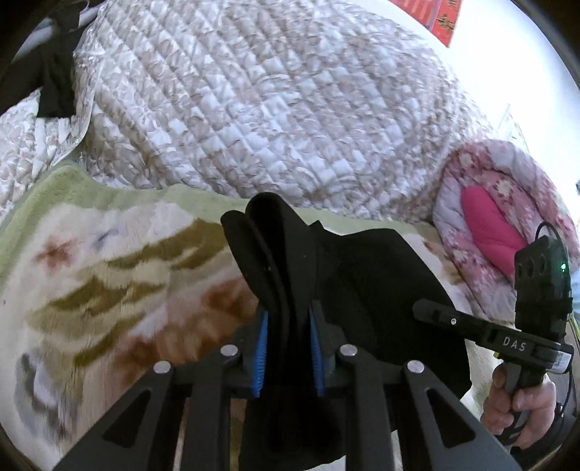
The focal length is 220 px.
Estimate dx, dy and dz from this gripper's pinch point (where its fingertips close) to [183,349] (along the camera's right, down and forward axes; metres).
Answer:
(-0.098, 0.061, 0.049)

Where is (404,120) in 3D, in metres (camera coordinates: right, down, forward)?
(0.241, -0.263, 0.356)

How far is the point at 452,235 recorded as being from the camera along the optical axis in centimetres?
48.1

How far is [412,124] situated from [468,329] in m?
0.428

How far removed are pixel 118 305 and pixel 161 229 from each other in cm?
10.8

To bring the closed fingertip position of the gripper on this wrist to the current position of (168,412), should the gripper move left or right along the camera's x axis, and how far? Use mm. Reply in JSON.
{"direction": "left", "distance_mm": 38}

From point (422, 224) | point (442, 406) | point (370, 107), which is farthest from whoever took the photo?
point (422, 224)

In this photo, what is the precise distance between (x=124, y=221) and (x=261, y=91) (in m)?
0.297

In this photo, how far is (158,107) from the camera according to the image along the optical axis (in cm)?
26.0

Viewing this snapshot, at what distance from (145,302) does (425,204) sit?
2.178 feet

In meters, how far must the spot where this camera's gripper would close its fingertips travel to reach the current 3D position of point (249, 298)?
0.118

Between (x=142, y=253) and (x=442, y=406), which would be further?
(x=142, y=253)

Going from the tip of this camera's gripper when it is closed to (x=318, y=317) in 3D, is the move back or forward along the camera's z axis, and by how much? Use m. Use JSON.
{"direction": "back", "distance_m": 0.029}

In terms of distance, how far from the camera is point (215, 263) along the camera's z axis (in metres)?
0.266

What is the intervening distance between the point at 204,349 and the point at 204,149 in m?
0.300

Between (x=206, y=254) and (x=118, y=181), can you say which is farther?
(x=118, y=181)

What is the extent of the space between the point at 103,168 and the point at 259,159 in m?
0.297

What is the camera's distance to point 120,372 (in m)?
0.127

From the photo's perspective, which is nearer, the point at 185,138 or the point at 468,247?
the point at 185,138

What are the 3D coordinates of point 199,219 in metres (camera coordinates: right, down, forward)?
(-0.121, -0.041, 0.292)

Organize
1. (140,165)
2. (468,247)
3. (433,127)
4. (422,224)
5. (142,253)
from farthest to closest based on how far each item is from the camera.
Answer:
(422,224)
(468,247)
(433,127)
(140,165)
(142,253)

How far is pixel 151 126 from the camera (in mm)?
267

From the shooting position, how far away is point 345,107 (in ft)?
1.144

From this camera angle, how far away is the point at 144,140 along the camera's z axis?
27.3 cm

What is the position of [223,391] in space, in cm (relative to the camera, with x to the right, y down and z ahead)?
(-2.1, 4.7, 6.0)

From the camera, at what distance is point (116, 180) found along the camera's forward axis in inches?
12.05

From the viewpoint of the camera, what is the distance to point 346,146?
384 mm
